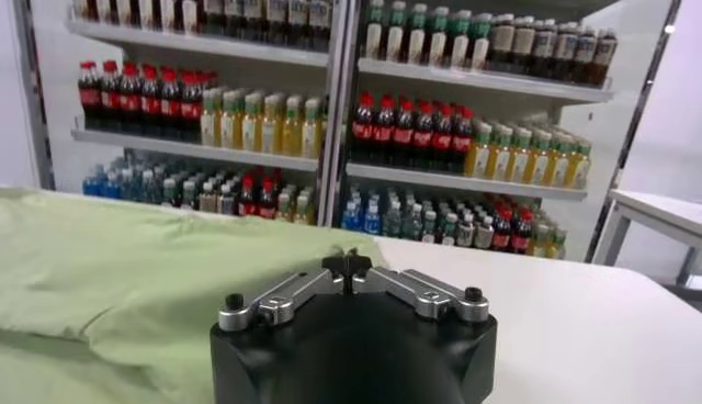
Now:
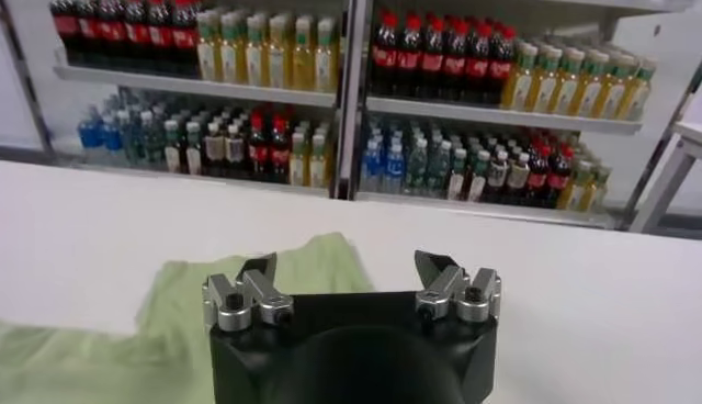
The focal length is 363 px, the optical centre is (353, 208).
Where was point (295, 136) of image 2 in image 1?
[281, 196]
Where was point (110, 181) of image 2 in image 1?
[124, 206]
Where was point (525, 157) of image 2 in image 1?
[489, 220]
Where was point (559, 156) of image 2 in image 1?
[521, 220]
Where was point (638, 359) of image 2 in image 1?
[514, 327]
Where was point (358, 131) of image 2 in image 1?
[338, 193]
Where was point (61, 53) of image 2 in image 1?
[81, 119]
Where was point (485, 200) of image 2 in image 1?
hidden
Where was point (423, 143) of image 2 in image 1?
[397, 205]
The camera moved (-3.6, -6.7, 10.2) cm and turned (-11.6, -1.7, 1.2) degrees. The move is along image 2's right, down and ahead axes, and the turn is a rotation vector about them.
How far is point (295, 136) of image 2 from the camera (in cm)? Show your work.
Match in image 1: (281, 196)
Lens distortion: small
Corrected for the turn = (281, 196) rotated by (11.6, 1.7, -1.2) degrees = (289, 123)
Shift in y = 123 - 136 = -13 px
Pixels from centre = 123 - 208 = -85 px
Depth = (focal length * move down - pixels from centre * move ahead) / shift = (363 * (-6.7) - (-85) * 10.2) / (-13) = (-2432.1 - (-867)) / (-13) = -1565.1 / (-13) = 120.4 cm
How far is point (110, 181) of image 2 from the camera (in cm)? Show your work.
Match in image 1: (124, 206)
Lens distortion: small
Corrected for the turn = (124, 206) rotated by (11.6, 1.7, -1.2) degrees = (134, 137)
Shift in y = 137 - 181 = -44 px
Pixels from centre = 137 - 208 = -71 px
Depth = (focal length * move down - pixels from centre * move ahead) / shift = (363 * (-6.7) - (-71) * 10.2) / (-44) = (-2432.1 - (-724.2)) / (-44) = -1707.9 / (-44) = 38.8 cm
